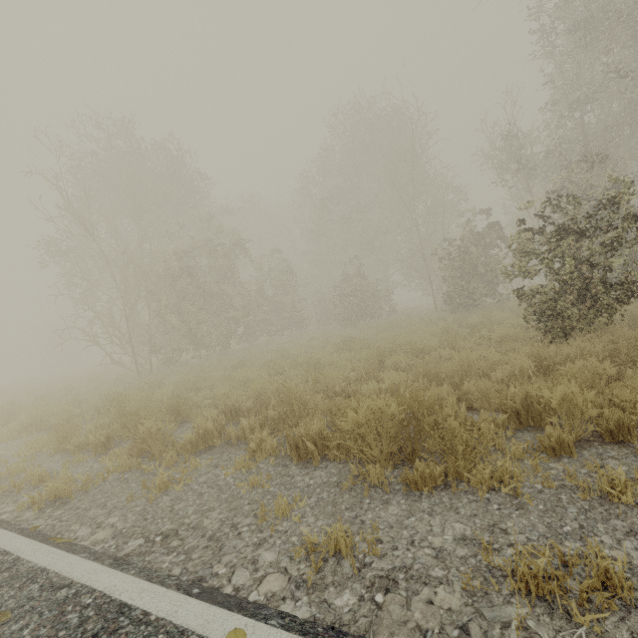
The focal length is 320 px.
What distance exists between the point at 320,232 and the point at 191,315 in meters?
13.7

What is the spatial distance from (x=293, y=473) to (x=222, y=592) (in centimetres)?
152

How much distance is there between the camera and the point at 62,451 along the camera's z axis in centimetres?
584

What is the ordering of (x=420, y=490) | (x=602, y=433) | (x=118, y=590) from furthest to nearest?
(x=602, y=433), (x=420, y=490), (x=118, y=590)

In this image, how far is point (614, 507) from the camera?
2201mm

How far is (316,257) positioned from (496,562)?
28702 millimetres

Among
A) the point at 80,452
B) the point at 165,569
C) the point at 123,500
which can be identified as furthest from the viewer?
the point at 80,452

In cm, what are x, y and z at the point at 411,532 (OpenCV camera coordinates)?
(67, 156, 232)

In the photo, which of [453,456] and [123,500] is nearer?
[453,456]

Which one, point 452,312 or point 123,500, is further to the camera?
point 452,312

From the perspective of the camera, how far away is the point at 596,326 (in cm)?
598

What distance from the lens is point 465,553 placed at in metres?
2.06

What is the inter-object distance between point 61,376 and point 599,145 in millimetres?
33485

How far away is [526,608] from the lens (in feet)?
5.40

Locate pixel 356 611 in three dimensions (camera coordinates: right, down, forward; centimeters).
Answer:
(21, 163, 178)

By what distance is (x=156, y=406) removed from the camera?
601 cm

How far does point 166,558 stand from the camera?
2486 mm

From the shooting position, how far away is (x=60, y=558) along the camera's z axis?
2537mm

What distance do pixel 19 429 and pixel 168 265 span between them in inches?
352

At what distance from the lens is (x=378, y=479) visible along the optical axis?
9.90 ft

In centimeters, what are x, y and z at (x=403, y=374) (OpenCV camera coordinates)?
(155, 102, 588)

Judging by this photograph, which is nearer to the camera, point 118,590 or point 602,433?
point 118,590

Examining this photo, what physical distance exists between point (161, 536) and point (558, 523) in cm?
310
